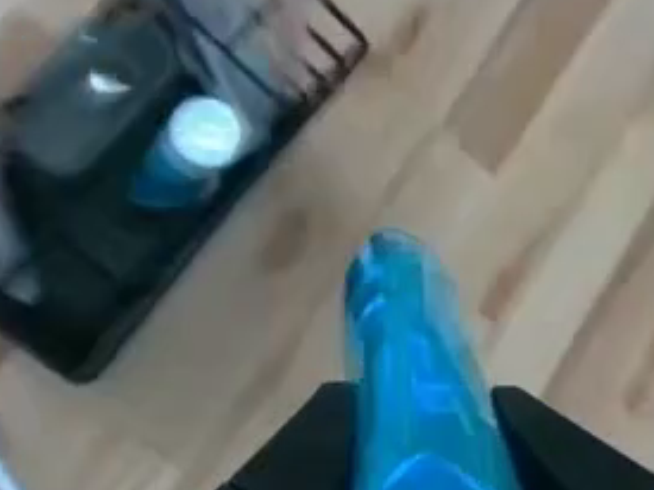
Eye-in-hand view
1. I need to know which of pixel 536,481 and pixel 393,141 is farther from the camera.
pixel 393,141
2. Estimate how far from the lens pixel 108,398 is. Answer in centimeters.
~32.4 cm
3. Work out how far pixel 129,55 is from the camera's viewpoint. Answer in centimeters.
~25.4 cm
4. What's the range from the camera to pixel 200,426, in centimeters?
~33.6 cm
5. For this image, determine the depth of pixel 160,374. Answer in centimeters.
~33.3 cm
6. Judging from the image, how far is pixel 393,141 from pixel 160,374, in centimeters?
~15.8 cm
